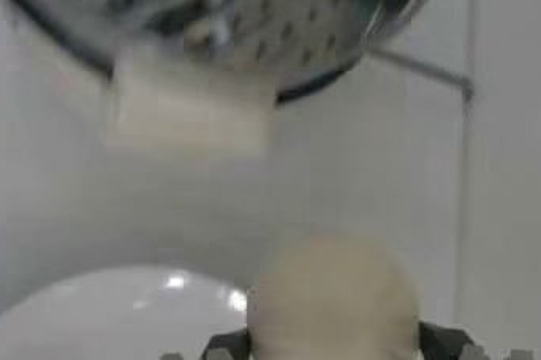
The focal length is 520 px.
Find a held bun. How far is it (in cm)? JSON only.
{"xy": [329, 300], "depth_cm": 23.1}
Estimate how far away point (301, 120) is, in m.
0.51
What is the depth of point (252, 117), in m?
0.28
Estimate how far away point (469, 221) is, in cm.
58.0
